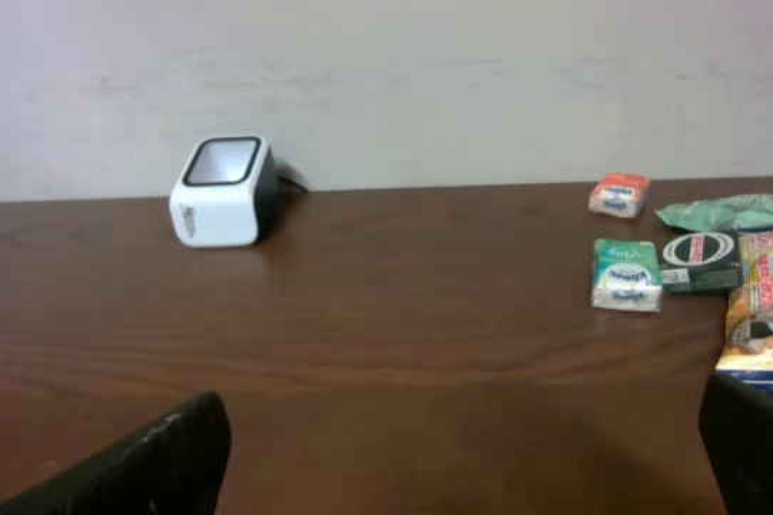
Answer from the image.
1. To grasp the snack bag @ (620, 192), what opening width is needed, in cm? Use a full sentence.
The snack bag @ (620, 192) measures 5.5 centimeters across.
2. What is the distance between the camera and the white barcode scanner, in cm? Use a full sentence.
Relative to the camera, the white barcode scanner sits at a depth of 46.9 centimeters.
